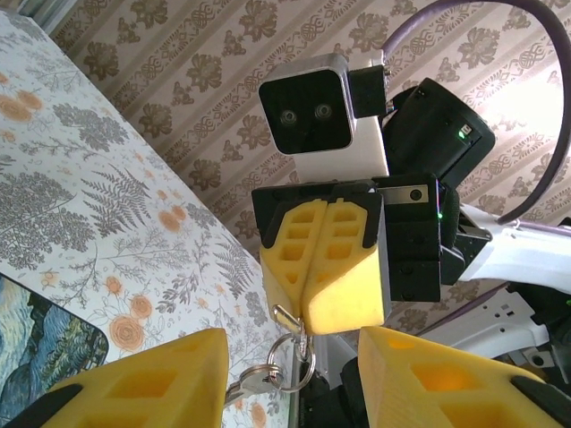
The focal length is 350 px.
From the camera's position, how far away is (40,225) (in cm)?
35.4

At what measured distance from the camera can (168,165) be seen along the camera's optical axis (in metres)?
0.72

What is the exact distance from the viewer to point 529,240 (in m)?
0.33

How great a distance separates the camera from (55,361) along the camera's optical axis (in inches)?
8.39

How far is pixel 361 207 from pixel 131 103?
653mm

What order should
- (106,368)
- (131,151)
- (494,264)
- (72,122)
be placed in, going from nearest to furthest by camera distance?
(106,368), (494,264), (72,122), (131,151)

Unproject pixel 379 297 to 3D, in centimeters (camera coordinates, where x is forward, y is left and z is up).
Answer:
(13.3, -3.6, -3.2)

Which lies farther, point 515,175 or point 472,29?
point 515,175

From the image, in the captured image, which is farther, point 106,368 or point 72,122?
point 72,122

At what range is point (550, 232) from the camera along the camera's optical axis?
1.128 feet

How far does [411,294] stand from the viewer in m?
0.19

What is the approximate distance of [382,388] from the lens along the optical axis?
7.3 cm

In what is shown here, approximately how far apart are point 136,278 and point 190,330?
0.09 meters

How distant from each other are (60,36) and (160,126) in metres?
0.23

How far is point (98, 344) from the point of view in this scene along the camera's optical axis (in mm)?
243

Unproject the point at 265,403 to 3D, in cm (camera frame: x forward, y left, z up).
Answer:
(46.3, 2.7, -25.3)

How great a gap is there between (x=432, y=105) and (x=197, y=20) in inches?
21.33
